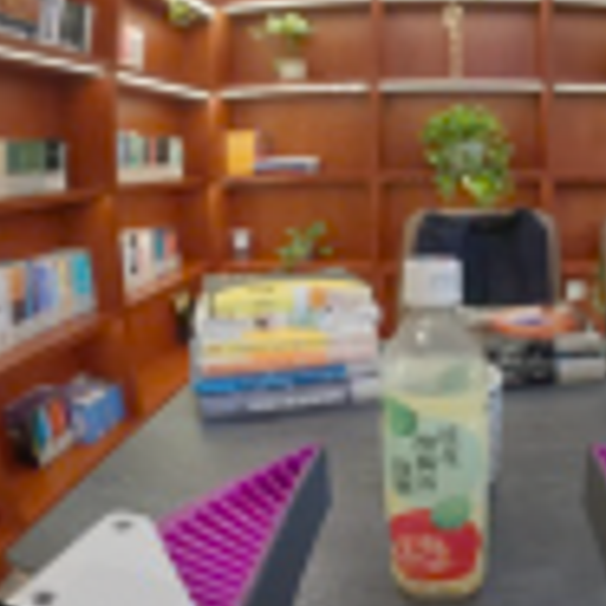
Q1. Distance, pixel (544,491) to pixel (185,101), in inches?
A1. approx. 114.0in

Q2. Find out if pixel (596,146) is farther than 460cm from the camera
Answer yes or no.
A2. no

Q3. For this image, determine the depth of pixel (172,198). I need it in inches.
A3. approx. 116.9in

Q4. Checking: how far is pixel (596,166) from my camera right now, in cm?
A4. approx. 237.9cm

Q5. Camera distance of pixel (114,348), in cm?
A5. approx. 220.2cm

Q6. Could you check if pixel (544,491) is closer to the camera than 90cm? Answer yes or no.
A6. yes

